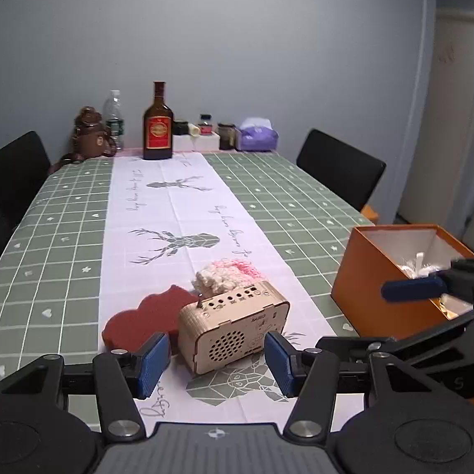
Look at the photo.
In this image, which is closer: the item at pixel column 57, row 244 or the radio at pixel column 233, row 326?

the radio

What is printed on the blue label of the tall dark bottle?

The bottle's label is red, not blue.

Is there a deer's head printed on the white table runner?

Yes, there is.

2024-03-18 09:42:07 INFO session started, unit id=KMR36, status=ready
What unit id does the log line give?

KMR36

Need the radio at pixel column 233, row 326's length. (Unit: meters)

0.120 metres

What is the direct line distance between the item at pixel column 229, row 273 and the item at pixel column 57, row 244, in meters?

0.311 metres

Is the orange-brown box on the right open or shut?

The box is open at the top.

